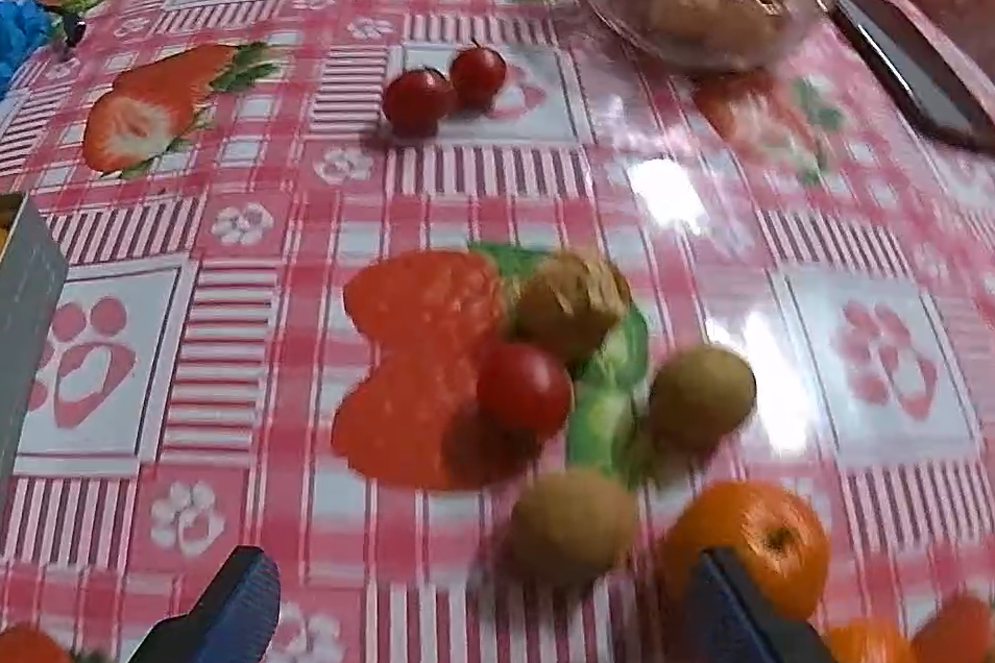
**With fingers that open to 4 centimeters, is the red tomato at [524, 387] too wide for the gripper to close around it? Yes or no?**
no

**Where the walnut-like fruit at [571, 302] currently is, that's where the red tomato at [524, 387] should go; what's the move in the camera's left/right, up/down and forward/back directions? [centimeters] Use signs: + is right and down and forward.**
[+1.2, -2.0, +0.7]

